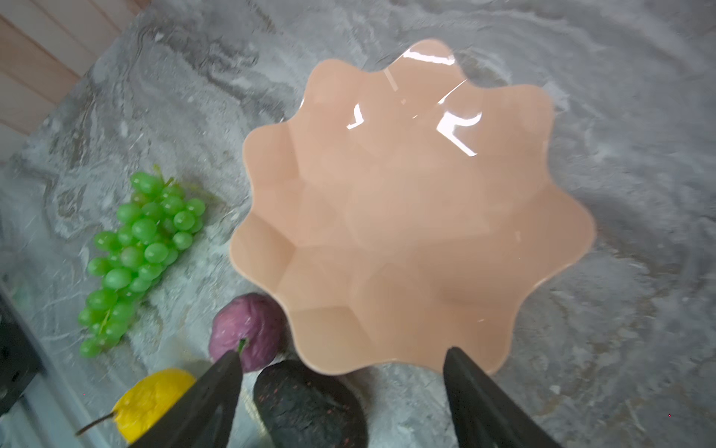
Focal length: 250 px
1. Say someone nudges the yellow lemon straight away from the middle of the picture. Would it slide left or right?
left
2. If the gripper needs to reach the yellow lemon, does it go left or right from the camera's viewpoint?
left
